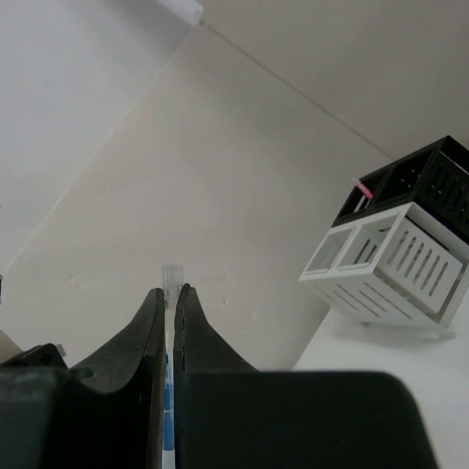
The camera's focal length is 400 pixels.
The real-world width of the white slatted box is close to 20 cm.
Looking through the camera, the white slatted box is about 46 cm away.
